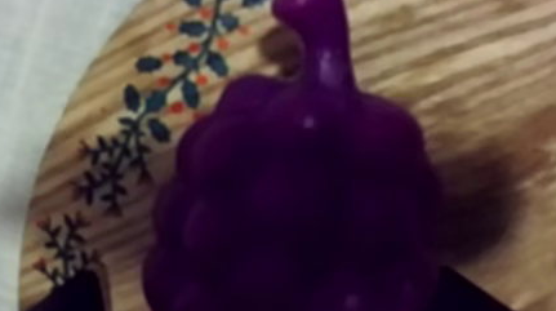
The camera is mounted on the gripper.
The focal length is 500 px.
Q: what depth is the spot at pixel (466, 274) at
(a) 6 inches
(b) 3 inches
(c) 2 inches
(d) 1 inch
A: a
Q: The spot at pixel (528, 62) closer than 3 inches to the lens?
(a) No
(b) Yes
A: a
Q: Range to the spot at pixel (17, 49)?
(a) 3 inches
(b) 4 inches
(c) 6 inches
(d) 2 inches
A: c
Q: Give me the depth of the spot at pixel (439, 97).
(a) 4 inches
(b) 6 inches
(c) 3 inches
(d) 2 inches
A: b
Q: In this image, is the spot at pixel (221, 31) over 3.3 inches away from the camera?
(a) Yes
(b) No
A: a
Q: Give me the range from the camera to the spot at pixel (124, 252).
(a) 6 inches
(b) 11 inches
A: a
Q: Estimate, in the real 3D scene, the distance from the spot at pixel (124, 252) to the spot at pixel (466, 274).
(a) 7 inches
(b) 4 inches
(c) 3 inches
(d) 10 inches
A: b
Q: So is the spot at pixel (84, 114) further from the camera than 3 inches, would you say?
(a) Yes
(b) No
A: a
